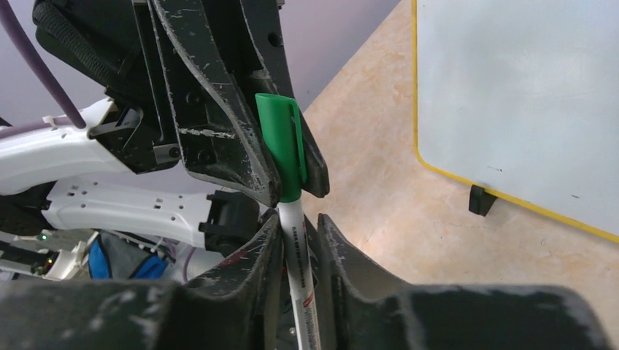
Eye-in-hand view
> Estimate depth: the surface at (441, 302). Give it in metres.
0.032 m.
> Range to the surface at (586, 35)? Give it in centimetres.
21.4 cm.
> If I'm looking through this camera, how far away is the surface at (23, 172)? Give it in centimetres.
32.6 cm.
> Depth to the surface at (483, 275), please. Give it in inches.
12.5 in.
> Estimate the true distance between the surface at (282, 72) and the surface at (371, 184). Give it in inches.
13.8 in.
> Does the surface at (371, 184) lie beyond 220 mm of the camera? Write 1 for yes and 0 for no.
1
